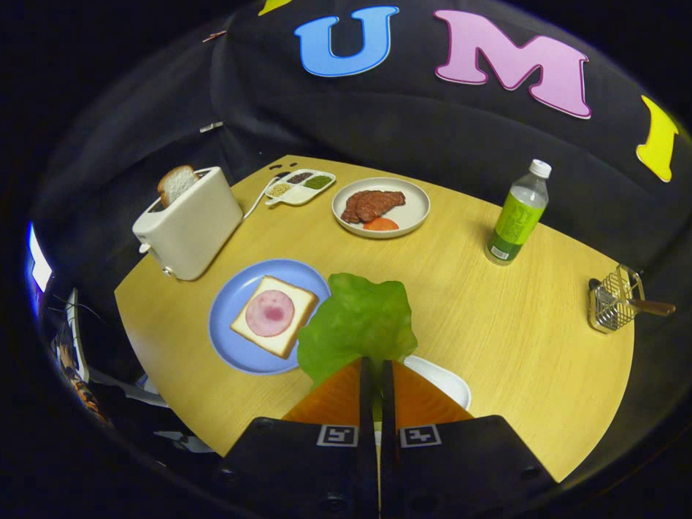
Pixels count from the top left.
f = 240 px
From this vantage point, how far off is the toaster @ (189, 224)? ~374 mm
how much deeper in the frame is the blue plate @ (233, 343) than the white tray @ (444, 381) ~74 mm
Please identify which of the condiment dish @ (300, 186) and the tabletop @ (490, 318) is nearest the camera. the tabletop
